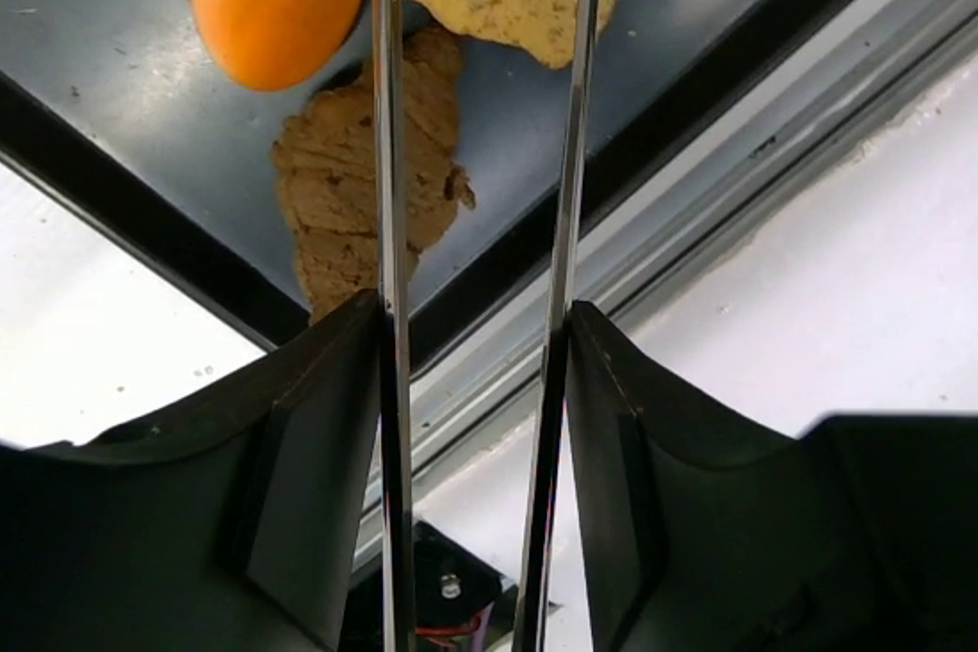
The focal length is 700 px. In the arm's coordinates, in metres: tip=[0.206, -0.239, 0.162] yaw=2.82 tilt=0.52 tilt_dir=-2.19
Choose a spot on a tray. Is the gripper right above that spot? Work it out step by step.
Tray: pixel (70, 65)
Where the gripper would land: (434, 163)
Offset right in the image ≈ -0.131 m
Offset up in the image ≈ 0.031 m
Image right, in the arm's axes = (cos(yaw), sin(yaw)) = (cos(2.82), sin(2.82)) = (-0.949, 0.316)
Image up, in the arm's axes = (-sin(yaw), cos(yaw)) = (-0.316, -0.949)
Move = offset right * image right + offset up * image up = -0.131 * (-0.949, 0.316) + 0.031 * (-0.316, -0.949) = (0.115, -0.071) m
New position = tip + move = (0.206, -0.239) + (0.115, -0.071) = (0.321, -0.310) m
Length of the move = sqrt(0.115^2 + (-0.071)^2) = 0.135 m
Lined up (within 0.02 m)? 0.135 >= 0.02, so no
